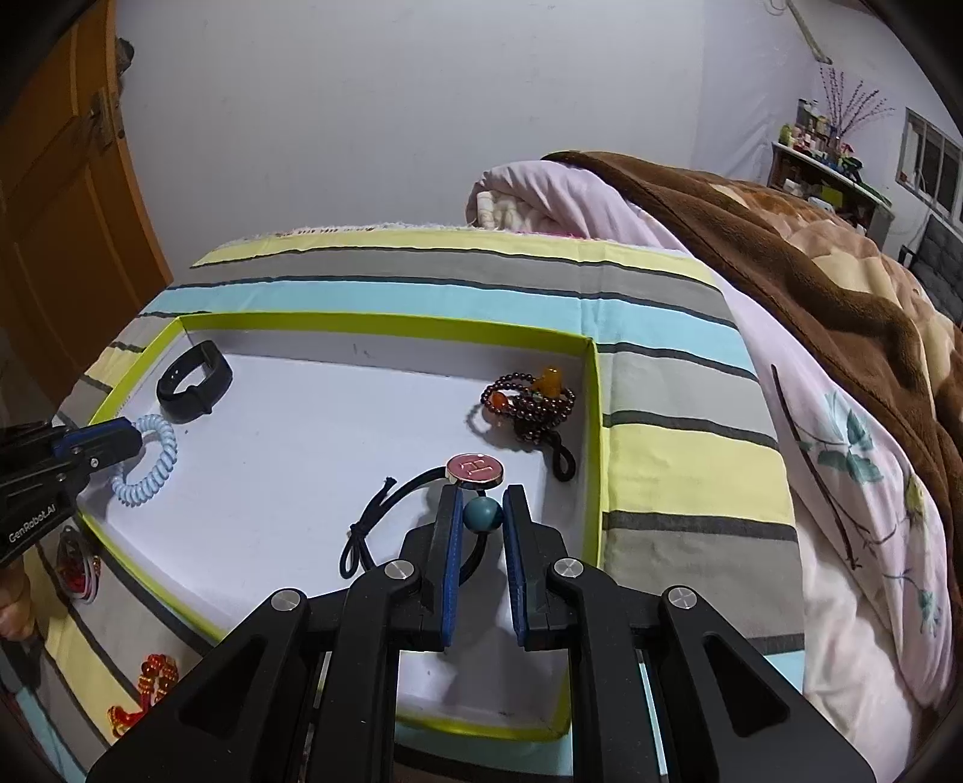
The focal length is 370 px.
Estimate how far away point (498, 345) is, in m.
0.170
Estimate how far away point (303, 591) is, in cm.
11.6
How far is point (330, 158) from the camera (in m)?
0.918
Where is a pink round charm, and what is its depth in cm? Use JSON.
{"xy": [474, 470], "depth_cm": 12.8}
